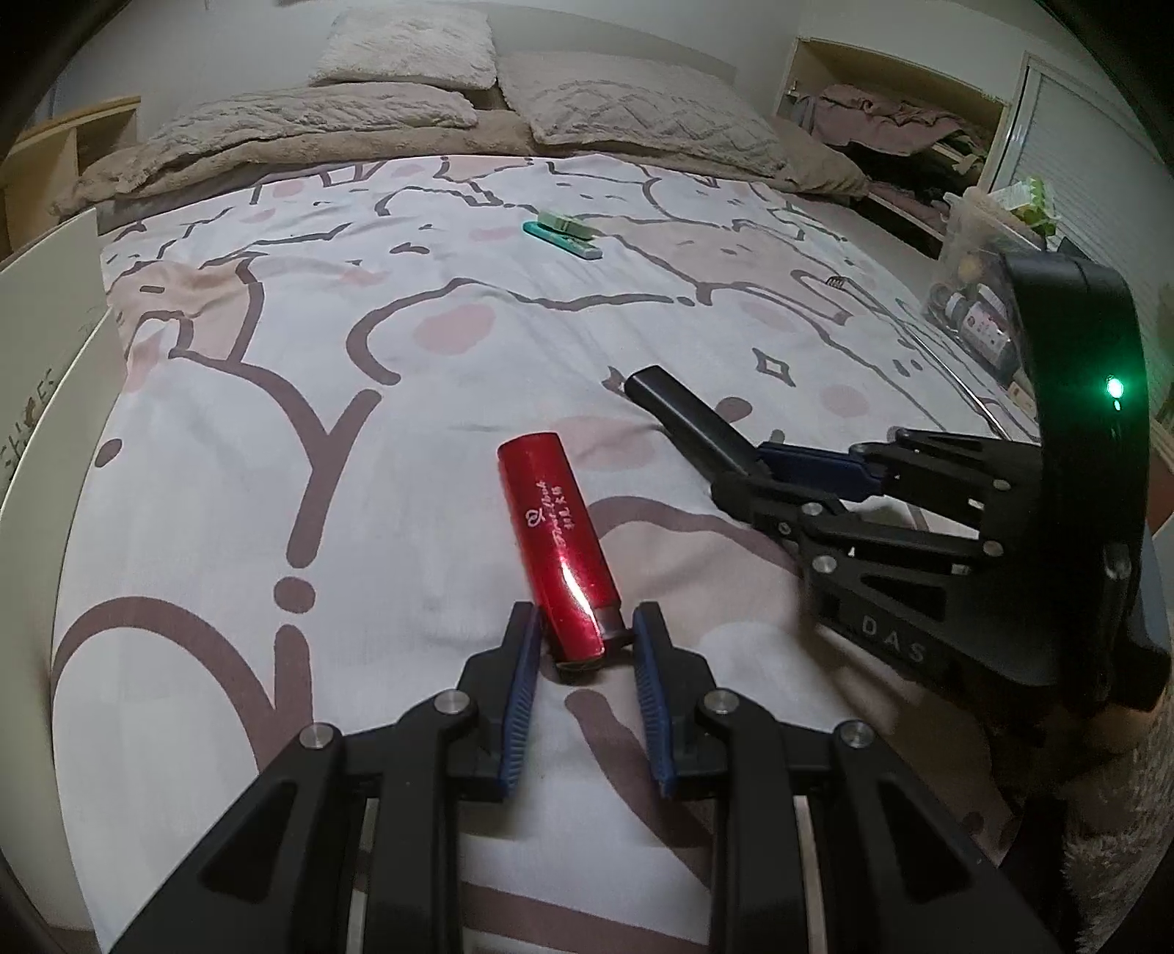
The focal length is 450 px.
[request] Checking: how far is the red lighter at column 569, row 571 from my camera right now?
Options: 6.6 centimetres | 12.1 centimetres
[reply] 12.1 centimetres
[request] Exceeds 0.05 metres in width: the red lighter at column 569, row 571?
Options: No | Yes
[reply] No
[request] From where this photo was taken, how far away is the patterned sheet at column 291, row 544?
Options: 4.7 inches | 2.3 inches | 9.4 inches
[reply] 4.7 inches
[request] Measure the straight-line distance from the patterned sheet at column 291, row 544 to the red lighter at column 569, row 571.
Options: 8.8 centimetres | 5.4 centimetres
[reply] 8.8 centimetres
